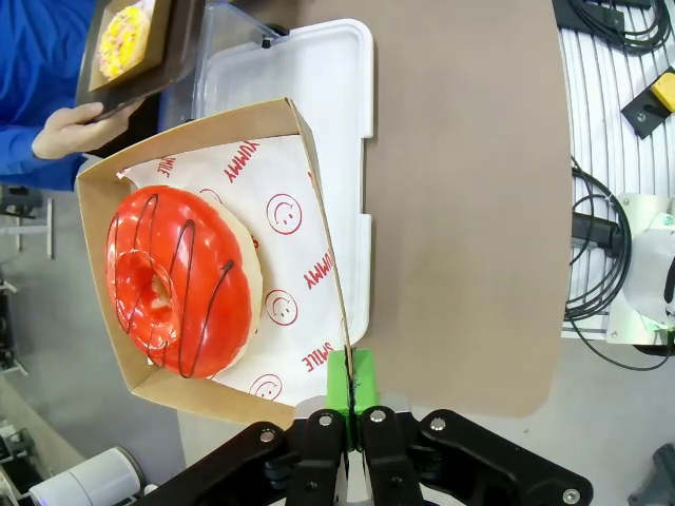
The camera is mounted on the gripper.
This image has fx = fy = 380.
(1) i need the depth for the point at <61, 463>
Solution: 308.1 centimetres
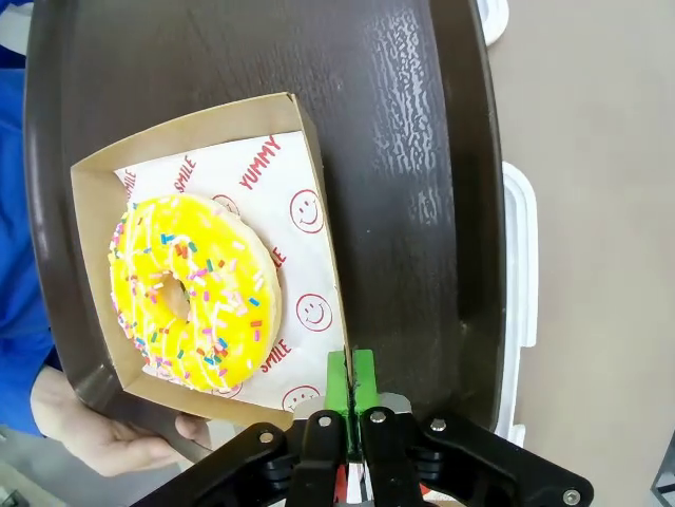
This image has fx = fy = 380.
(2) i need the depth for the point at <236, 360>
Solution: 14.9 centimetres
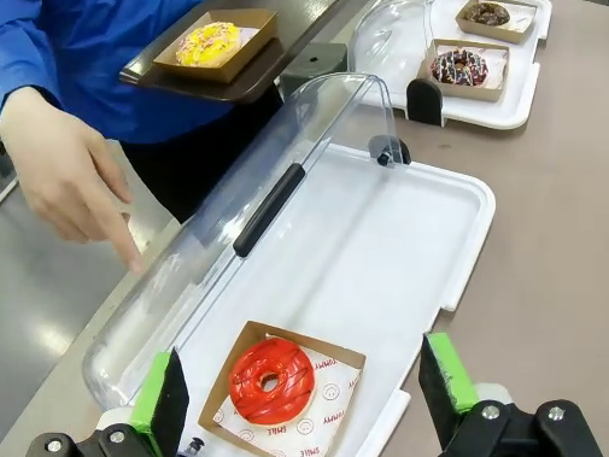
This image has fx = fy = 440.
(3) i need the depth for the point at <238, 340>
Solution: 46.6 centimetres
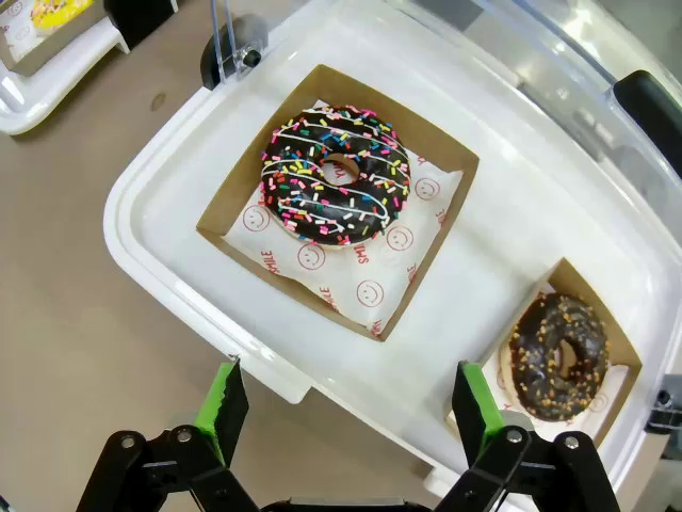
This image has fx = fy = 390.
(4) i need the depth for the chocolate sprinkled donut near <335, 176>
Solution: 24.3 centimetres
